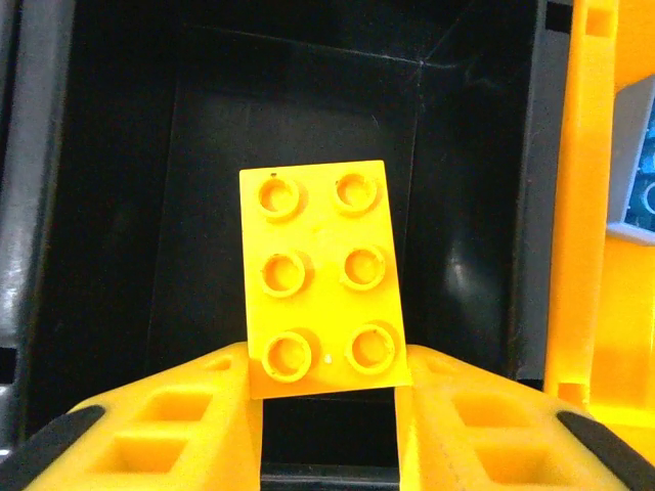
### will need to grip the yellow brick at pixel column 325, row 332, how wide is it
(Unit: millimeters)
about 33 millimeters

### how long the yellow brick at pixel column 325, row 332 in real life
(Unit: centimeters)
about 4.9 centimeters

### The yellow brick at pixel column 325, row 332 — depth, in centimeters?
about 8.6 centimeters

